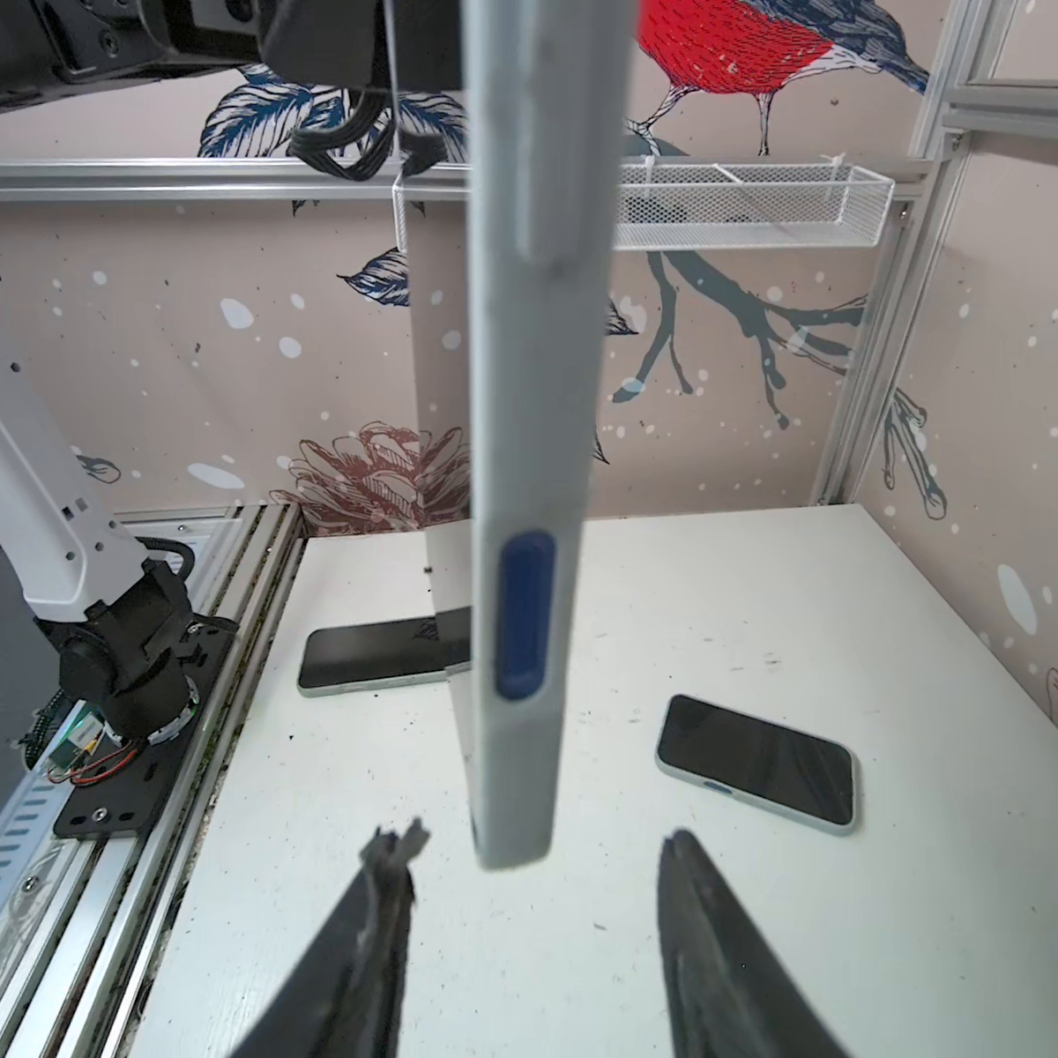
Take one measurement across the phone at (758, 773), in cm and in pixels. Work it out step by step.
True span ~ 6.7 cm
Edge pixels: (750, 802), (774, 724)
Apparent span = sqrt((774 - 750)**2 + (802 - 724)**2) = 82 px
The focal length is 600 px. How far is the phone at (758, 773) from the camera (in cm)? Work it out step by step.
Distance from the camera = focal length * true span / apparent span = 600 * 6.7 / 82 = 49.0 cm
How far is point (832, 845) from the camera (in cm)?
43.6
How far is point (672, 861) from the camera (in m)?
0.088
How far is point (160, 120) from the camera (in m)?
0.555
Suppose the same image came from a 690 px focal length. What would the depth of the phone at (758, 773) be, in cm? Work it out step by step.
Distance from the camera = focal length * true span / apparent span = 690 * 6.7 / 82 = 56.4 cm
